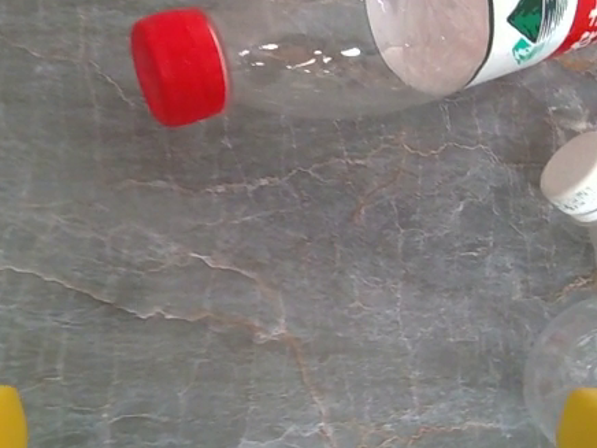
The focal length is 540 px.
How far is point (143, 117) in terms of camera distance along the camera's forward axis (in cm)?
18.2

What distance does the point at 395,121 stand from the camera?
0.711ft

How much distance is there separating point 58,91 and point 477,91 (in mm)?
168

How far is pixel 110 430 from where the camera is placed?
0.17 m

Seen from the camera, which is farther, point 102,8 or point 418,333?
point 418,333

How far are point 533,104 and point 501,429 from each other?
14.0 cm

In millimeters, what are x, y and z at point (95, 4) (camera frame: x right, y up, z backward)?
(-70, 75, -181)

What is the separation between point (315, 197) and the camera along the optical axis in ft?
0.66

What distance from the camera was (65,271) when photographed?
167 millimetres

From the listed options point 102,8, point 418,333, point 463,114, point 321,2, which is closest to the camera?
point 321,2

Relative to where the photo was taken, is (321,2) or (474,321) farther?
(474,321)

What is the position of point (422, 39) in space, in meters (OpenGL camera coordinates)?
(0.038, 0.057, -0.165)

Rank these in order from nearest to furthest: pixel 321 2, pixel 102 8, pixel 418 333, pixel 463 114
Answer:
1. pixel 321 2
2. pixel 102 8
3. pixel 418 333
4. pixel 463 114

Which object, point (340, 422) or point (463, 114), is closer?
point (340, 422)

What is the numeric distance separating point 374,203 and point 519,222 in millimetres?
69

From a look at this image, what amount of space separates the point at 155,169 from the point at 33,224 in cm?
4.2

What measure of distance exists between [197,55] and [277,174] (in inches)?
2.50

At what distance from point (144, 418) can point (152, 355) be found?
20 millimetres

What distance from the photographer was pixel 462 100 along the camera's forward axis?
9.06 inches

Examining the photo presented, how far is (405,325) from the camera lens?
0.677 ft

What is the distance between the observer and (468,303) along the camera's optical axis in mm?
217

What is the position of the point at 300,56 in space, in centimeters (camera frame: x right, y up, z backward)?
(0.1, 4.9, -15.8)

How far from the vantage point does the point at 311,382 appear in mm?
191
